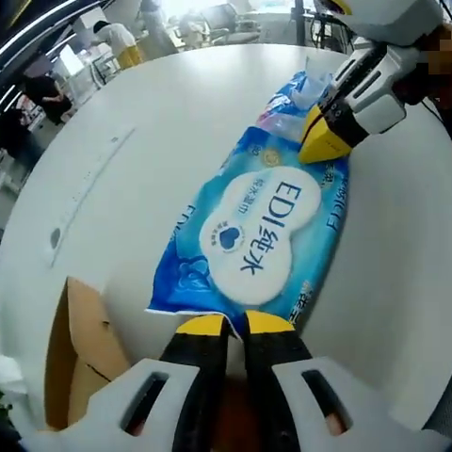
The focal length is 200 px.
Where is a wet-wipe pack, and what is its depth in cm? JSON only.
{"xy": [252, 244], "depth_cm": 13.6}
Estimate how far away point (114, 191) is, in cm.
23.9
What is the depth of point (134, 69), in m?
0.568
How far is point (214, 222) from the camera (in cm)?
14.7
